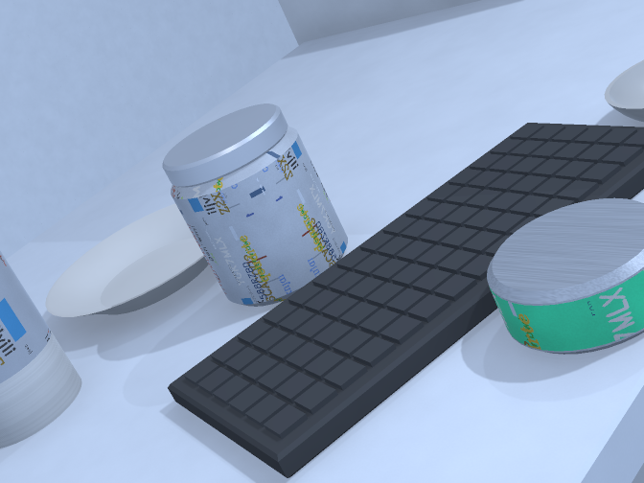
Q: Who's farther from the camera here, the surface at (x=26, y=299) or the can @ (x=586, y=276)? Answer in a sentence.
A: The surface at (x=26, y=299), it's more distant.
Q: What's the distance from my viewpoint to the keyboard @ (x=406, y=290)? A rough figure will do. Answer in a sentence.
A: I'd say 527 millimetres.
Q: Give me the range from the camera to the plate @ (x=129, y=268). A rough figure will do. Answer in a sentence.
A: The depth is 783 millimetres.
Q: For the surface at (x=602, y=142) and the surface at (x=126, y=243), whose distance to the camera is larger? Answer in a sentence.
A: I think the surface at (x=126, y=243).
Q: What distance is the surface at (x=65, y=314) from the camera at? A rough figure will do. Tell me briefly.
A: Approximately 699 millimetres.
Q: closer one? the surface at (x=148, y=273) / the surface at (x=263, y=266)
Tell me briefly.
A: The surface at (x=263, y=266), by the look of it.
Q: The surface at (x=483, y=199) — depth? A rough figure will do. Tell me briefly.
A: Roughly 585 millimetres.
